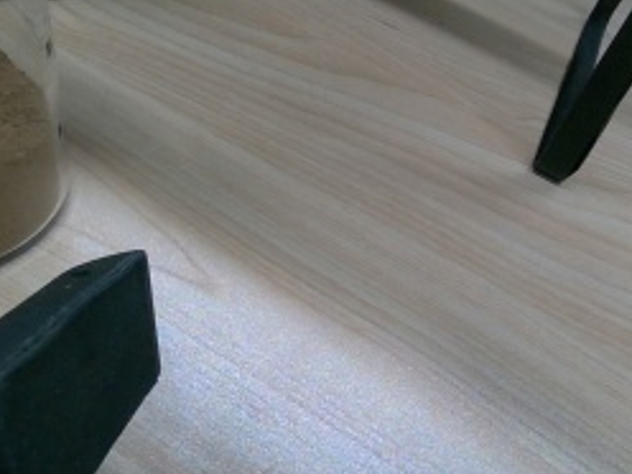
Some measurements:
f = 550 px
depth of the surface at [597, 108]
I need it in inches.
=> roughly 7.0 inches
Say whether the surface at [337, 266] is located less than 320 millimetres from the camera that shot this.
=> yep
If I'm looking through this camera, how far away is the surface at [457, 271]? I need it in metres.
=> roughly 0.162 metres
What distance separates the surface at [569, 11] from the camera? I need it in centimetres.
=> roughly 33.4 centimetres
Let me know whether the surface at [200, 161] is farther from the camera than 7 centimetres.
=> yep
